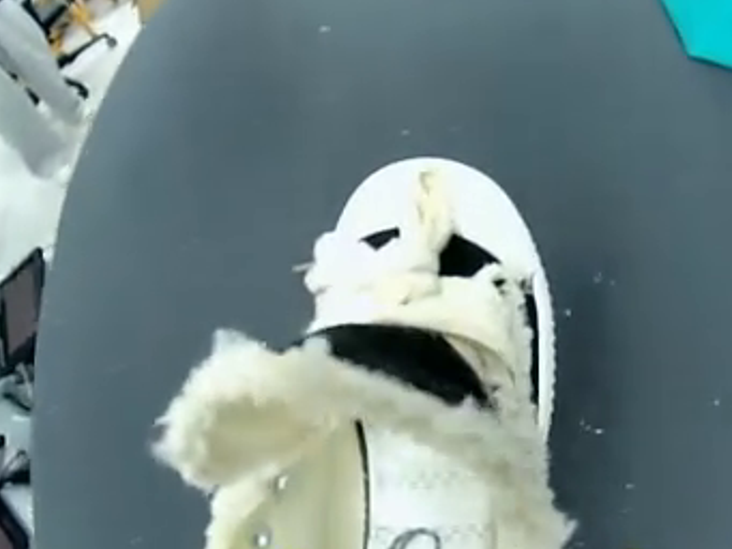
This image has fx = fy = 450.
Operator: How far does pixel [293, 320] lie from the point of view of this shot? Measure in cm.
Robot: 22 centimeters
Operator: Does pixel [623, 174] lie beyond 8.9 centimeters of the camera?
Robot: Yes
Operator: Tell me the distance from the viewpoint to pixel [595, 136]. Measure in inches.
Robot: 9 inches
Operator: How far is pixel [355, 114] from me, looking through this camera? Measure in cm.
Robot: 26 centimeters
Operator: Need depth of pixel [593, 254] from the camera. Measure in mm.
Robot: 204 millimeters
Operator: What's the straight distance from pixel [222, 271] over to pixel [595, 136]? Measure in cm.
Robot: 22 centimeters
